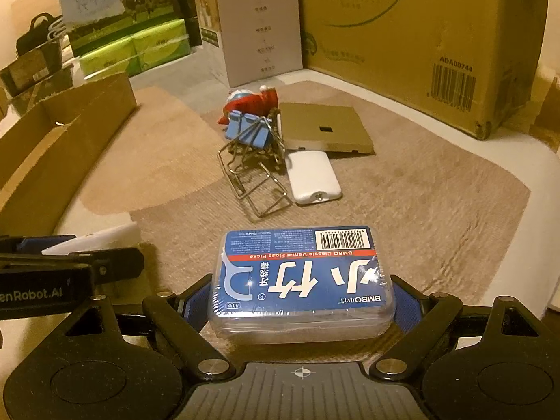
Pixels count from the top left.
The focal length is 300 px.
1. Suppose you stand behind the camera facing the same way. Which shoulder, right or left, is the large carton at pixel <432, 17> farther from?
Left
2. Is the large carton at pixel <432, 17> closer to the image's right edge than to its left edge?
Yes
